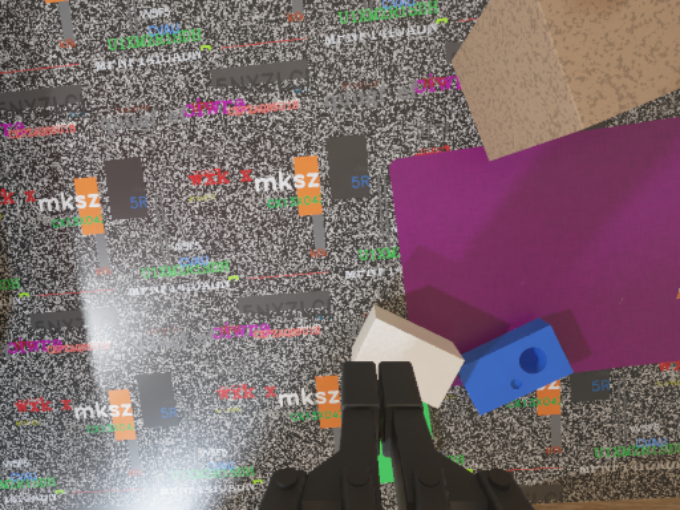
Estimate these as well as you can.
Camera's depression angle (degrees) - 83 deg
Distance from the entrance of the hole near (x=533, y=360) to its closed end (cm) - 1.8 centimetres
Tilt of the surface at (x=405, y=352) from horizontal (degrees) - 0 deg
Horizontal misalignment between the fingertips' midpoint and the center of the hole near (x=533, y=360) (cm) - 17.3 centimetres
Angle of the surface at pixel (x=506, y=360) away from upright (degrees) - 90 deg
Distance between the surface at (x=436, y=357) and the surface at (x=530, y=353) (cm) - 10.6 centimetres
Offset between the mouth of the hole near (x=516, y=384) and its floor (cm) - 0.4 centimetres
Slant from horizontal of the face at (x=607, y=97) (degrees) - 0 deg
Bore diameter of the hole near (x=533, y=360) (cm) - 2.5 centimetres
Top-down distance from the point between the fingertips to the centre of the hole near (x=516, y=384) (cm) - 17.3 centimetres
